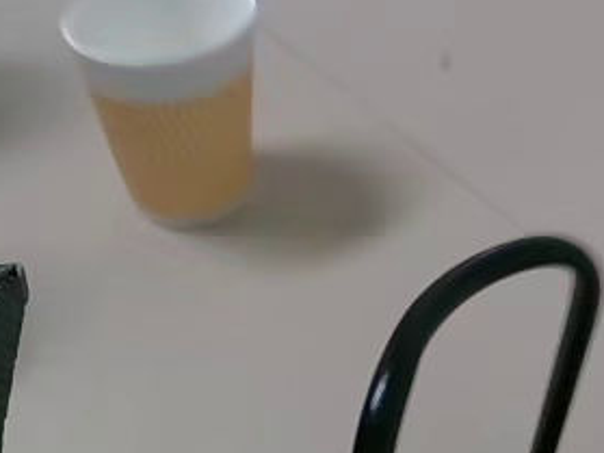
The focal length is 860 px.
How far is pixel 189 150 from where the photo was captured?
0.323 m

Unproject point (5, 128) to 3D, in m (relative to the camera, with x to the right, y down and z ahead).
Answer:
(-0.141, -0.046, 0.395)

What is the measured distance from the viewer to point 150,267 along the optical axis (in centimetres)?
32.9

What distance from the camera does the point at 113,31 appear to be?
326mm

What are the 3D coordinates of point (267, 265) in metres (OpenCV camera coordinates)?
(-0.014, 0.015, 0.328)

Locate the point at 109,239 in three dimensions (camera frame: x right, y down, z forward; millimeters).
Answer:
(-78, 5, 340)

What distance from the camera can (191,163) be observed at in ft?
1.080

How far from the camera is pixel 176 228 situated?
344 mm

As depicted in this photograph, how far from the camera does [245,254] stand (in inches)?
13.08

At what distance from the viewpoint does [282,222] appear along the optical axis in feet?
1.133

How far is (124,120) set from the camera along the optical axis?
12.41 inches

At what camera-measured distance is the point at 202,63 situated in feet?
0.966
